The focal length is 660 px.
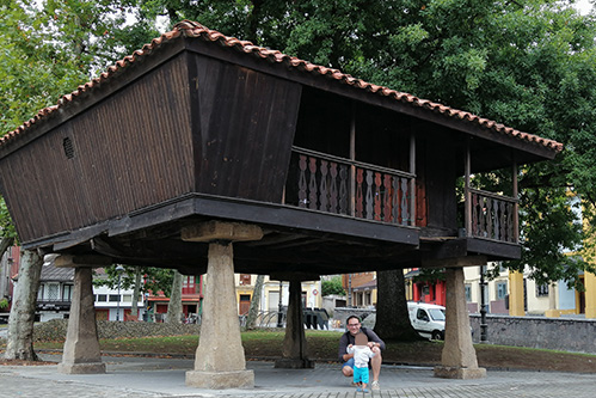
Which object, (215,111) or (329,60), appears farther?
(329,60)

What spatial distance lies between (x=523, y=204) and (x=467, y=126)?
7.52 metres

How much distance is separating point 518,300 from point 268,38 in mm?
31538

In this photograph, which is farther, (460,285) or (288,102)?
(460,285)

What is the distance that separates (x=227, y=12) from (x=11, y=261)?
30.8 meters

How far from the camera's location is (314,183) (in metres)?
10.4

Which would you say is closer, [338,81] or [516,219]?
[338,81]

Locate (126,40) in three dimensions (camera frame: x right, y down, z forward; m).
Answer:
(-4.77, -4.41, 18.68)

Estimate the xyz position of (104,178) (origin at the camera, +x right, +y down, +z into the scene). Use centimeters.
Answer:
(-330, -35, 1146)

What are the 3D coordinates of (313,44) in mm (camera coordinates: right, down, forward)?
(384, -3779, 16346)

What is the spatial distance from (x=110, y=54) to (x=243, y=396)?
547 inches

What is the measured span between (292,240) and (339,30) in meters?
7.05

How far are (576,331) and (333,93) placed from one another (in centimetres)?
1896

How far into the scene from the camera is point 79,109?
11.5 metres

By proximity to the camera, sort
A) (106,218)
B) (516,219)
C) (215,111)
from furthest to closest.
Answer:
(516,219)
(106,218)
(215,111)

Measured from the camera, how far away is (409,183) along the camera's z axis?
12.4 metres

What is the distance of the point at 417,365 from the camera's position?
16.7 metres

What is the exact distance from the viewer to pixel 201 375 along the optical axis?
974 centimetres

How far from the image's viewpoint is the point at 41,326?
2654 centimetres

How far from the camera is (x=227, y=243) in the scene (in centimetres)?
1018

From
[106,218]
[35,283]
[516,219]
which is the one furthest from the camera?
[35,283]

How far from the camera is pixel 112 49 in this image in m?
19.6

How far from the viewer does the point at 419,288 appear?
5534 cm
